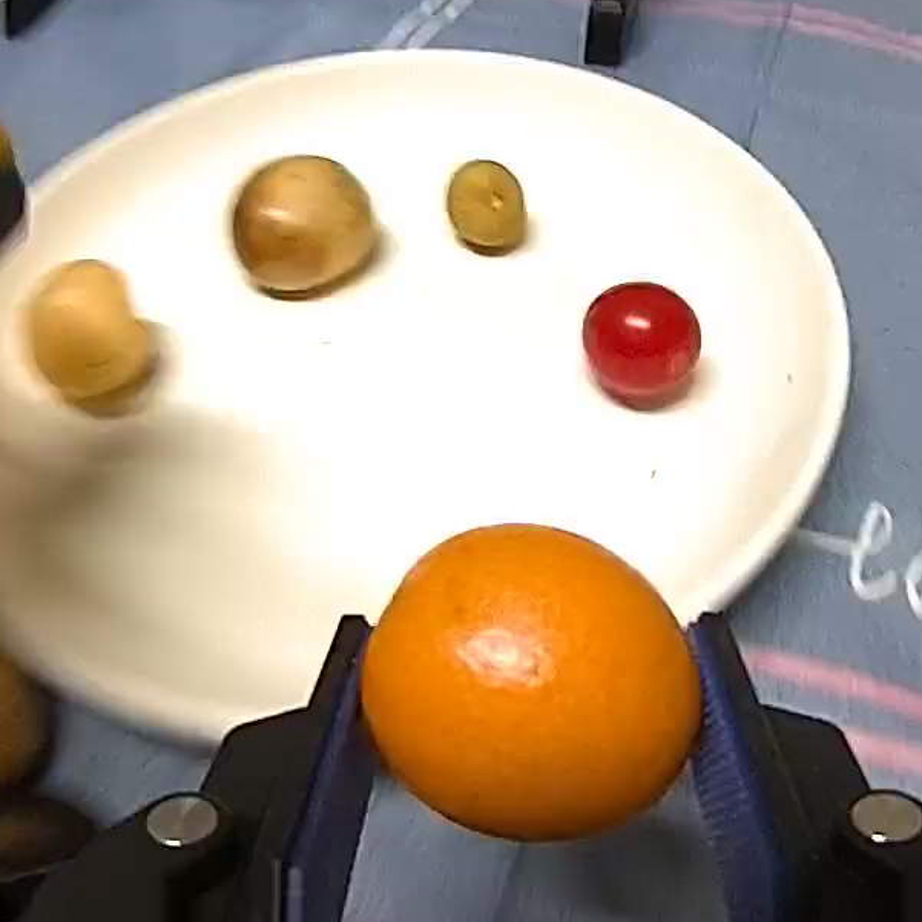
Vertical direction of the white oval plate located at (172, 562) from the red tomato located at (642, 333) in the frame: down
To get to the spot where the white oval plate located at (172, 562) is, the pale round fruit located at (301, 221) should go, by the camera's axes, 21 millimeters to the left, 92 millimeters down and 47 millimeters back.
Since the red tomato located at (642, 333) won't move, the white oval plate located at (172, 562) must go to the right in the image to meet it.
